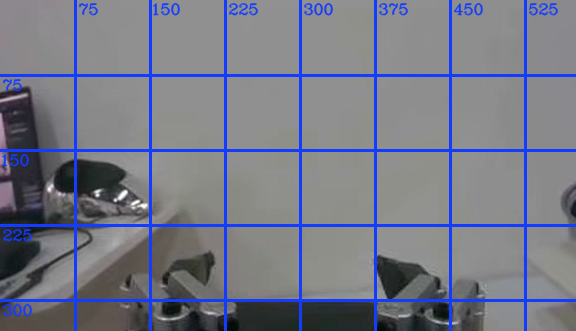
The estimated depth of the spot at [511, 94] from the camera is 634 millimeters.
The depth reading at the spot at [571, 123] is 626 millimeters.
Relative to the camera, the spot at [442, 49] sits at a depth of 641 millimeters.
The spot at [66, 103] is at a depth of 774 millimeters.
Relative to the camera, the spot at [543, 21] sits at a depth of 609 millimeters.
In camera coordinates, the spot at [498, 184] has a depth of 660 millimeters.
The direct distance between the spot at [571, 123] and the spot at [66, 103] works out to 867 millimeters.
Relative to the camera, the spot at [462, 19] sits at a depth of 629 millimeters.
